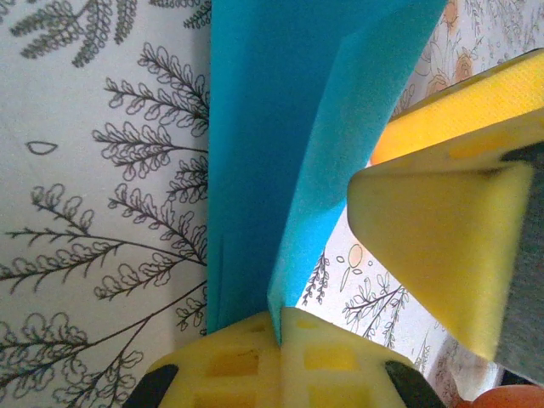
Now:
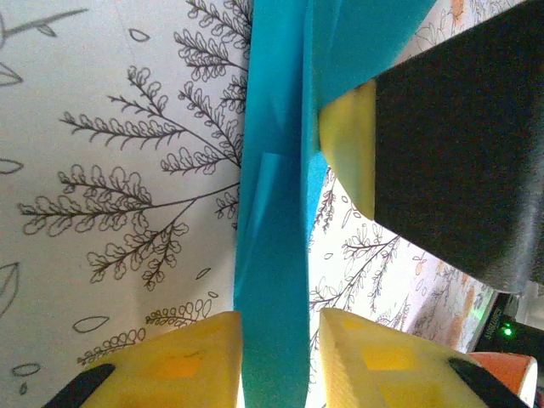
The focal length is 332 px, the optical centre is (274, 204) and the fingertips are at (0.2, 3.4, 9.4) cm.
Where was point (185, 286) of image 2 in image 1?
out of view
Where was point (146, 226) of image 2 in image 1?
[84, 371]
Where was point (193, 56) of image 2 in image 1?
[122, 152]
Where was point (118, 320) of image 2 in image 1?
out of view
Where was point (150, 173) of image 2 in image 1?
[80, 308]
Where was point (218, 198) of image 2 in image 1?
[179, 308]
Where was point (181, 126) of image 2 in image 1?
[117, 239]
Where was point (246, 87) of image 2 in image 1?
[204, 169]
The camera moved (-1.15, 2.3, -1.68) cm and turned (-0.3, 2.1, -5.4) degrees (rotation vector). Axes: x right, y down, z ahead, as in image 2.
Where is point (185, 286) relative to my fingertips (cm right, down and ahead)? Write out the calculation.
In image 1: out of view, so can't triangulate
Estimated depth ≈ 8.9 cm
Right of the camera = (x − centre x) × depth ÷ focal length = (185 − 274) × 8.9 ÷ 332 = -2.4 cm
Down from the camera = (y − centre y) × depth ÷ focal length = (286 − 204) × 8.9 ÷ 332 = 2.2 cm
From the fingertips = (right, down, depth) − fingertips = (-2.4, 2.2, 8.9) − (0.2, 3.4, 9.4) = (-2.6, -1.2, -0.5) cm
Between the fingers? maybe
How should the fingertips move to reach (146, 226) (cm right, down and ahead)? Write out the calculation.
In image 1: (84, 371)
Lens distortion: small
With the camera's turn undone = (84, 371) rotated by (0.3, -2.1, 5.4) degrees = (53, 353)
Shift in y = 353 − 226 = 127 px
Pixels from centre = 353 − 204 = 149 px
Depth = (focal length × move down − pixels from centre × move ahead) ÷ shift = (332 × 2.3 − 149 × (-1.68)) ÷ 127 = (763.6 − (-250.32)) ÷ 127 = 1013.92 ÷ 127 = 8.0 cm
Right of the camera = (x − centre x) × depth ÷ focal length = (146 − 274) × 8.0 ÷ 332 = -3.1 cm
Down from the camera = (y − centre y) × depth ÷ focal length = (226 − 204) × 8.0 ÷ 332 = 0.5 cm
From the fingertips = (right, down, depth) − fingertips = (-3.1, 0.5, 8.0) − (0.2, 3.4, 9.4) = (-3.3, -2.9, -1.4) cm
Between the fingers? no
